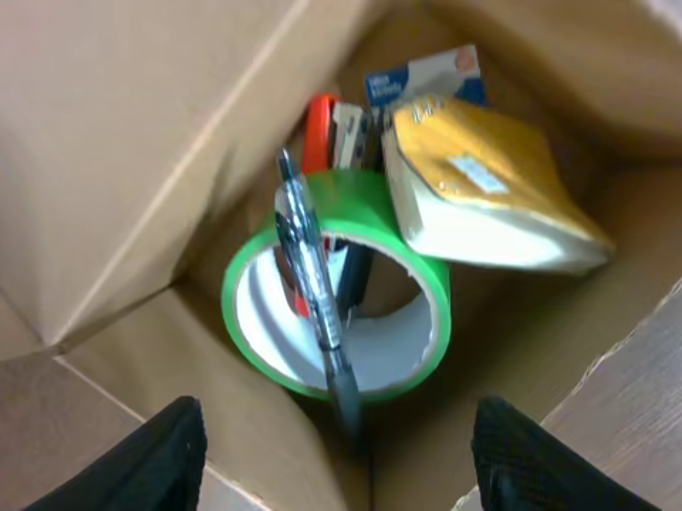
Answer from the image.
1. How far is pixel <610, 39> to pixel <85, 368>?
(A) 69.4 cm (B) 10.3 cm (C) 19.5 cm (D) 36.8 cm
C
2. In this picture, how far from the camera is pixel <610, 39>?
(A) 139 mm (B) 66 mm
A
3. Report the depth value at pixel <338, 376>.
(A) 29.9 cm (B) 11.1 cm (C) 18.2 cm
C
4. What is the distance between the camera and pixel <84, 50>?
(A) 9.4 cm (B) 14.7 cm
B
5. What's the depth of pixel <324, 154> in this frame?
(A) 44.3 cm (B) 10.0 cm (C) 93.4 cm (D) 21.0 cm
D
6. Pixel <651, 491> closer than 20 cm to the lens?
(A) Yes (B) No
B
